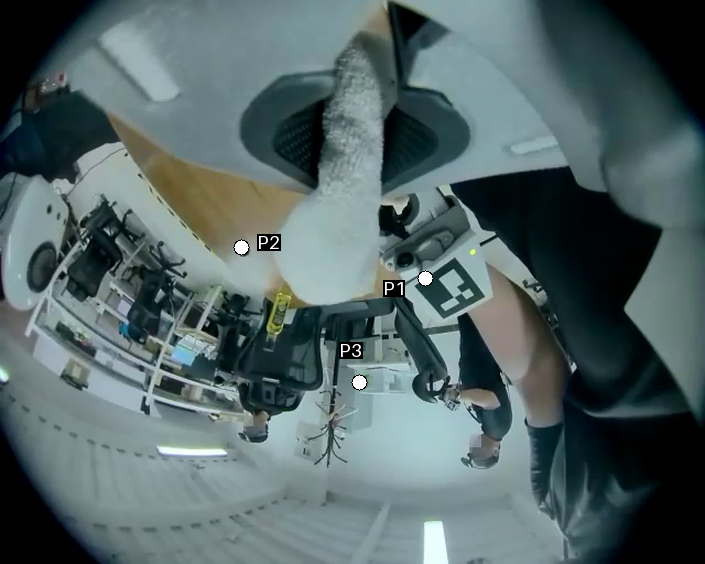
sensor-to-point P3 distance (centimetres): 157.9
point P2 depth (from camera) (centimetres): 41.5
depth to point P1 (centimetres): 14.6
